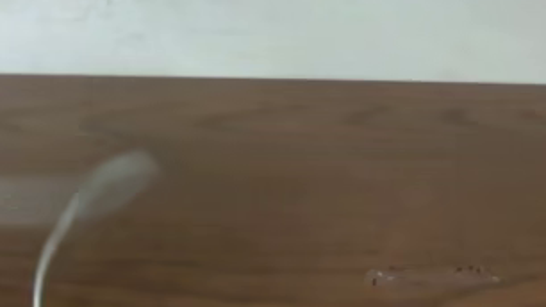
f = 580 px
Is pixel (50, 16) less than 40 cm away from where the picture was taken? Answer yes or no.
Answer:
No
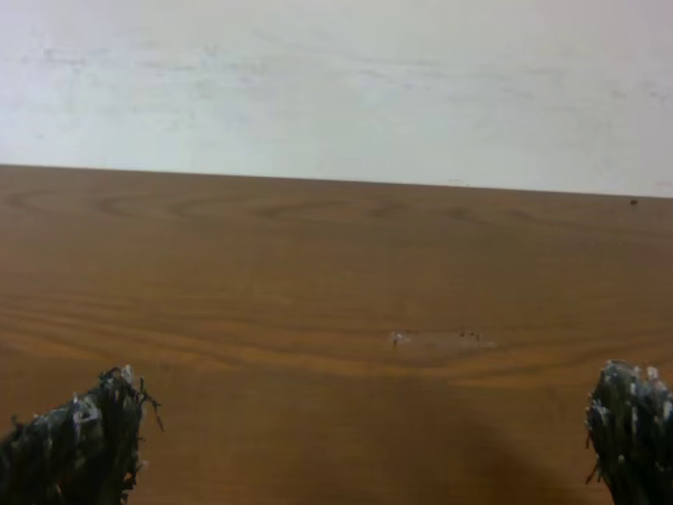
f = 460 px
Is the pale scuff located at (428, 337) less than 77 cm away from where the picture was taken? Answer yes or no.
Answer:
Yes
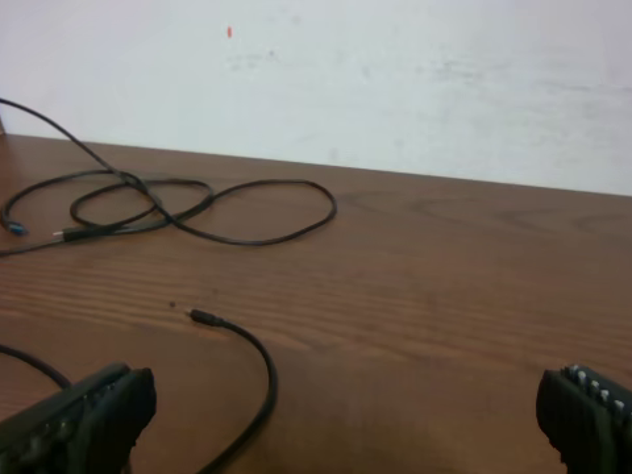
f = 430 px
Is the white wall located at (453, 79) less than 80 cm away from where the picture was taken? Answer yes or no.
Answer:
Yes
